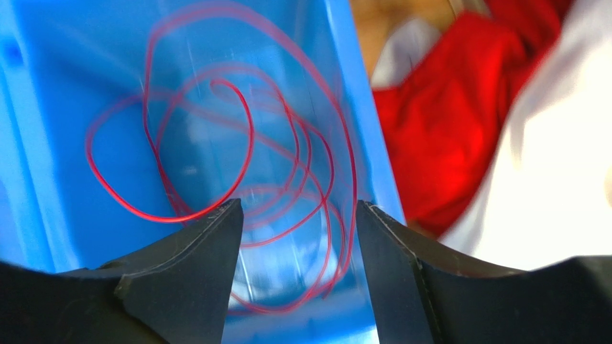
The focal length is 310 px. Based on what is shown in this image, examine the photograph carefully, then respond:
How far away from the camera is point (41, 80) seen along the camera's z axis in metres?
0.139

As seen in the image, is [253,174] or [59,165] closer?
[59,165]

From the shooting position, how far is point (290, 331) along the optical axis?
0.690 ft

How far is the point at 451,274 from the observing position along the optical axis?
5.8cm

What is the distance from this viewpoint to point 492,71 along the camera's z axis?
18.1 cm

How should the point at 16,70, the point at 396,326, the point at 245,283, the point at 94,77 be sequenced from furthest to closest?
1. the point at 245,283
2. the point at 94,77
3. the point at 16,70
4. the point at 396,326

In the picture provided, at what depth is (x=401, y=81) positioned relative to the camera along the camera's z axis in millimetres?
238

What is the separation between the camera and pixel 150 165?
223 millimetres

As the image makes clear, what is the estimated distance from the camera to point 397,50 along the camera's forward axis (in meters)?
0.247

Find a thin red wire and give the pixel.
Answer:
(159,219)

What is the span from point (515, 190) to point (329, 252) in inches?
5.27

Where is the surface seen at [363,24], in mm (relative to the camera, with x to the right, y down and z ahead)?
(51, -123, 258)

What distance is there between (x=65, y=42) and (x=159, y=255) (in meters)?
0.145

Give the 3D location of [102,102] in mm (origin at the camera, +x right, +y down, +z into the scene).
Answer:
(-118, -41, 181)

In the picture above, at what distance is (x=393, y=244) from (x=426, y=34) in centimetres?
20.4

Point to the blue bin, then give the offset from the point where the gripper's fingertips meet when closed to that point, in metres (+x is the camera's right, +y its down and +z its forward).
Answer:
(43, 179), offset (-0.112, -0.013, -0.017)

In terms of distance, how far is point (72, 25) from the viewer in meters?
0.154

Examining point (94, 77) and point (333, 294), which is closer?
point (94, 77)

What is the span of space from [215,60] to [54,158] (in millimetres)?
138
